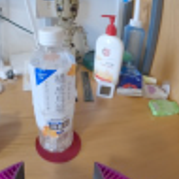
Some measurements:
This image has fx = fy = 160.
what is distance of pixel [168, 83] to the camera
~43.1cm
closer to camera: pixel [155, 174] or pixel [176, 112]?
pixel [155, 174]
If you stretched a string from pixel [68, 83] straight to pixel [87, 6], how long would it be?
~45.0cm
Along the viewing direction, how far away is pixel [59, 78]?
~18.8cm
